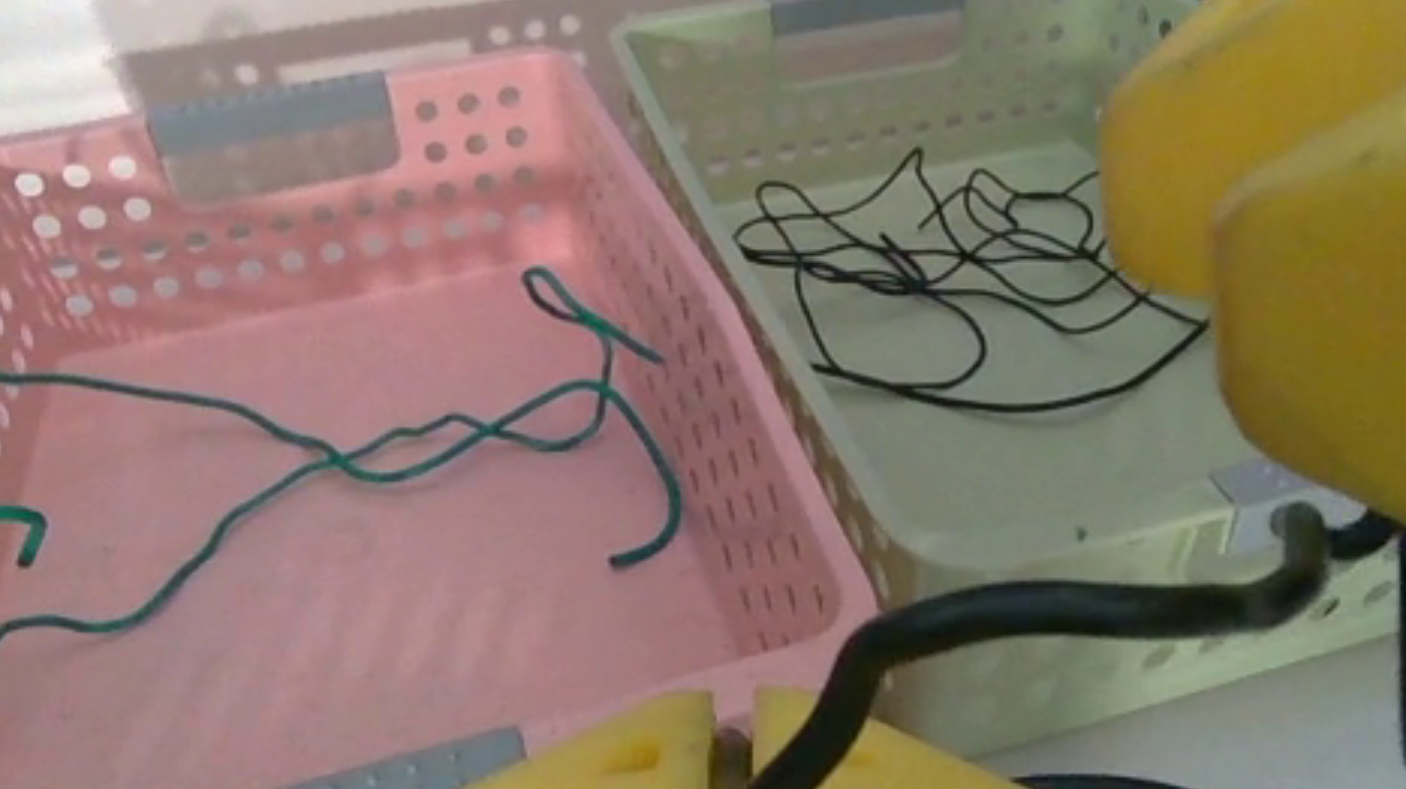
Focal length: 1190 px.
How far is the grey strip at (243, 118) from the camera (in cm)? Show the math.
Real size ≈ 7.8 cm
Edge pixels: (152, 134), (387, 95)
Size in pixels = √((387 − 152)² + (134 − 95)²) = 238 px
Depth = focal length × real size ÷ size in pixels = 1190 × 7.8 ÷ 238 = 39.0 cm
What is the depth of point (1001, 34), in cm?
47.6
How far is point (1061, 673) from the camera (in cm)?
25.5
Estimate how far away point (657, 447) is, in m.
0.355
